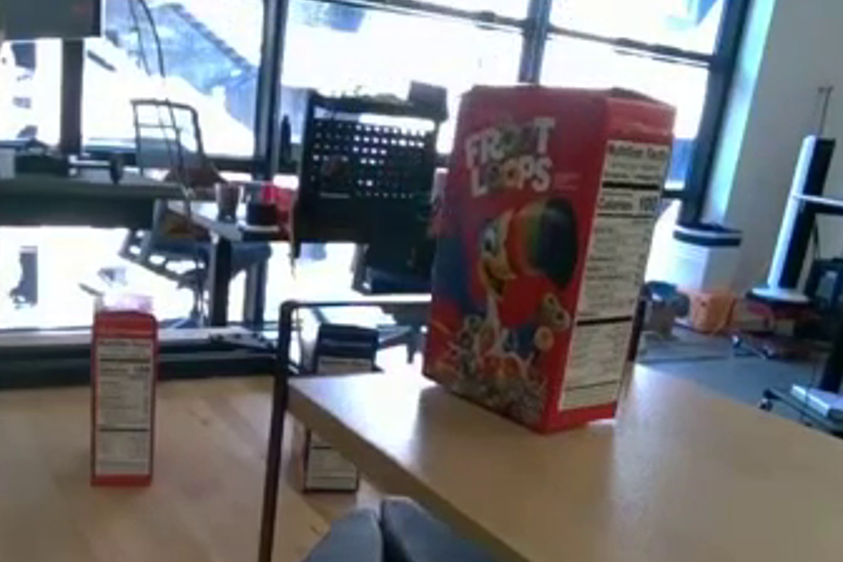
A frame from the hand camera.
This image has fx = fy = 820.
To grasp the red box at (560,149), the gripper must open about 3.2 in.
